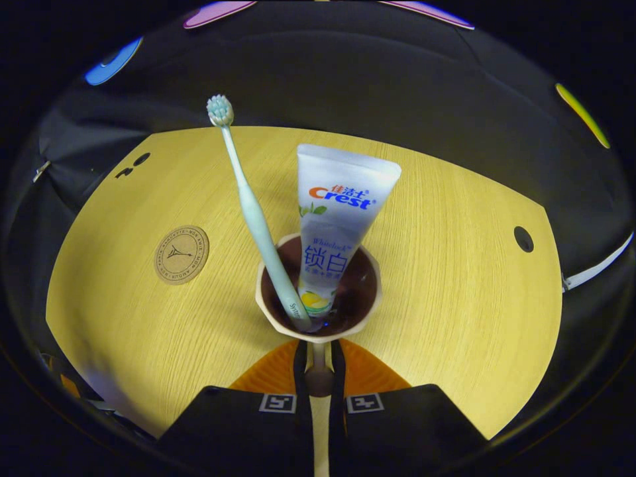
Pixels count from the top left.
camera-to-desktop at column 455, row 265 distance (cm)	23.9
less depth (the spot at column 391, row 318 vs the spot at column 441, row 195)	spot at column 391, row 318
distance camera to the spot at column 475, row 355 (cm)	17.0
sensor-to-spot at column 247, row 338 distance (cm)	19.9
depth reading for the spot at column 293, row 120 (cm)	37.8
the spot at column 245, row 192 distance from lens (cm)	11.3
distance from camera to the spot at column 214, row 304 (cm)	21.9
